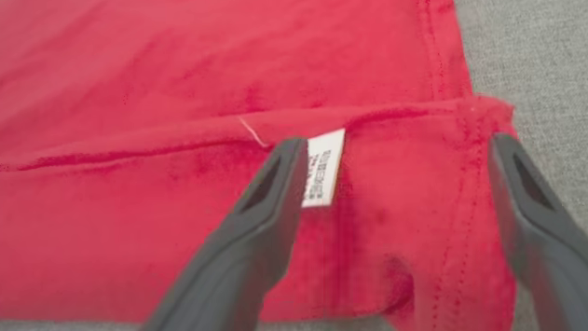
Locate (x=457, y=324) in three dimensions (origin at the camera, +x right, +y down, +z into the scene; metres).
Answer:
(0.045, 0.045, 0.122)

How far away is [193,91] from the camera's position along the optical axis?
0.226 m

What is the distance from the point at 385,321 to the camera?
14.0 centimetres

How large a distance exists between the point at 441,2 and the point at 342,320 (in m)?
0.153

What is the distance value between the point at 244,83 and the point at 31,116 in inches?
4.33

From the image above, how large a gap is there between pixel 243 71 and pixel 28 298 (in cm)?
12.0

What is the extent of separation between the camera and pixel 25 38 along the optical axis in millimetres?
322

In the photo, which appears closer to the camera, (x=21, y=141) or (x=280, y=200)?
(x=280, y=200)

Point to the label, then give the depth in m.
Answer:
[323,168], 0.156 m

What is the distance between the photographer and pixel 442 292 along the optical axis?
0.408 feet

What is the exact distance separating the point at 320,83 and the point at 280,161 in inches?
4.11

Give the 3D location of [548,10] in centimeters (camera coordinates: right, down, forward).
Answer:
(11.5, -7.2, 18.6)

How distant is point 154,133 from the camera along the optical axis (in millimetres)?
205

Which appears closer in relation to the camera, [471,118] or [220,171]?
[471,118]

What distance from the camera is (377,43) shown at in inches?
8.19

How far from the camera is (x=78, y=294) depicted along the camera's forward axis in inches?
7.29

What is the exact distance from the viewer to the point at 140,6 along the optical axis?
0.989 ft

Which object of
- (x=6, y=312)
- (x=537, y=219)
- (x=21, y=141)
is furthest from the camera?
(x=21, y=141)

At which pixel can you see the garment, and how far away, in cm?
[143,74], 24.7 cm
